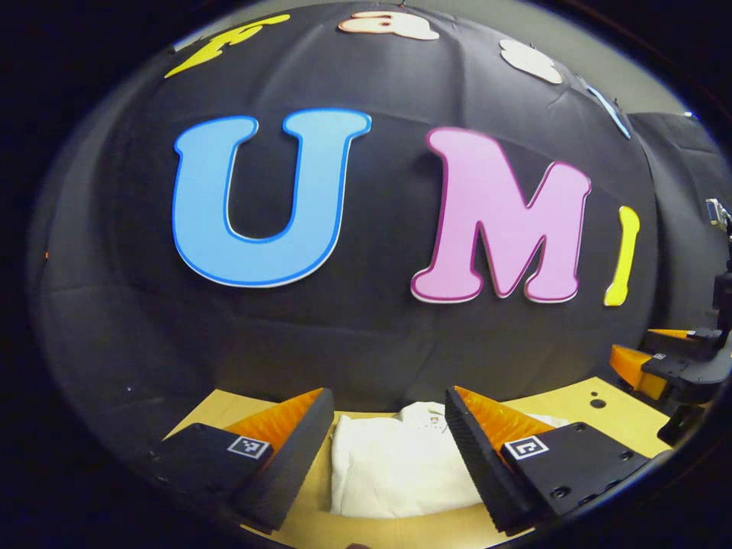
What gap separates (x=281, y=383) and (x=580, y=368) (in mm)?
755

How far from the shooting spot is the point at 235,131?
0.275 metres

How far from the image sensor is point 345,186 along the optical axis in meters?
0.310

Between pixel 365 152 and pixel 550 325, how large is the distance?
48.8 cm

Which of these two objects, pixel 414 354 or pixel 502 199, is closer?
pixel 502 199

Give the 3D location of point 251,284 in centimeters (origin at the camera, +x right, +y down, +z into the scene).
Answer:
(-17.1, 1.6, 33.4)

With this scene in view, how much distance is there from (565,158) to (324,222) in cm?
46.3

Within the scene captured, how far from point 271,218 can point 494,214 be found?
0.322 metres

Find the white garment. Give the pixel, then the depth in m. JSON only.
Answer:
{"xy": [391, 465], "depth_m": 0.288}

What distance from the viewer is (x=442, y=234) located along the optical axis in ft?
1.065

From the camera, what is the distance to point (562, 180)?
0.983 feet

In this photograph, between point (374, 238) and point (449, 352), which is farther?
point (449, 352)

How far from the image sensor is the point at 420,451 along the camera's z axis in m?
0.319

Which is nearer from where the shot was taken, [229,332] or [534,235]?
[534,235]

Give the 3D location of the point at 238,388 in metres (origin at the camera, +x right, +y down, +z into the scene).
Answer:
(-0.281, 0.270, 0.417)

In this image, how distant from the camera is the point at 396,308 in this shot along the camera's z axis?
358mm

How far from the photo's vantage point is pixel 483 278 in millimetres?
345

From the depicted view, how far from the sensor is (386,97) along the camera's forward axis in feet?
0.917

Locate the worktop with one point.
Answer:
(590, 415)
